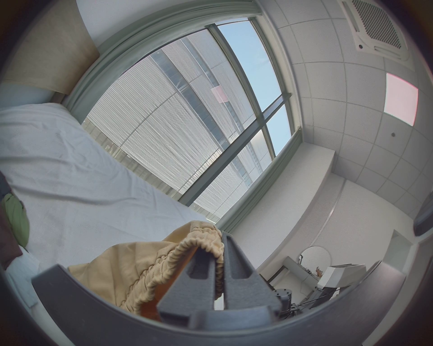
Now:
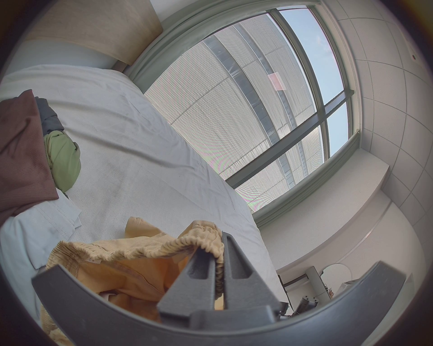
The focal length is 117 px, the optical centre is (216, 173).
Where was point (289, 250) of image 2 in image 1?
[258, 249]
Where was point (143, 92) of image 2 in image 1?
[80, 122]
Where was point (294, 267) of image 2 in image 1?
[271, 262]
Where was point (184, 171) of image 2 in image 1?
[124, 204]
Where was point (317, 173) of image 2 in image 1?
[266, 174]
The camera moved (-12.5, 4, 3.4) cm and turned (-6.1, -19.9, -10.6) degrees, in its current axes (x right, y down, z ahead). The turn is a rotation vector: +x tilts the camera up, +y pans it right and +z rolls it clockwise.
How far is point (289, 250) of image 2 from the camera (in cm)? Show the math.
Match in image 1: (258, 249)
Lens distortion: too large to triangulate
Depth by eye ~ 140.8 cm
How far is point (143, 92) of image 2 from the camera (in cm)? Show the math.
Match in image 1: (80, 122)
Lens distortion: too large to triangulate
Depth by eye ~ 74.9 cm
